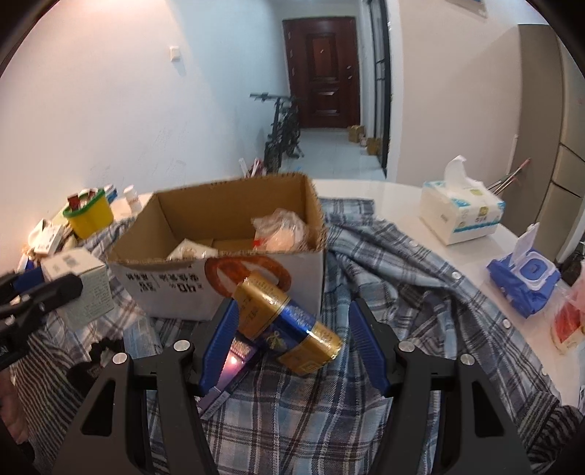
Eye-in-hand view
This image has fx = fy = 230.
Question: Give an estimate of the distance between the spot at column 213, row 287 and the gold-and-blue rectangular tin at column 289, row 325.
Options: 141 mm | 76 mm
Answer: 76 mm

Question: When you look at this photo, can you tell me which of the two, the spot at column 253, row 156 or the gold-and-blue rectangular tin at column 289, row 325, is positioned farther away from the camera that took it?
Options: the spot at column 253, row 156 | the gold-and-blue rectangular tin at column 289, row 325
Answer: the spot at column 253, row 156

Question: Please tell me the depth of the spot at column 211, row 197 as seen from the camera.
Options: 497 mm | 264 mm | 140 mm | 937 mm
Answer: 264 mm

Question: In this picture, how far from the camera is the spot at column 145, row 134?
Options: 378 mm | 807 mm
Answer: 807 mm

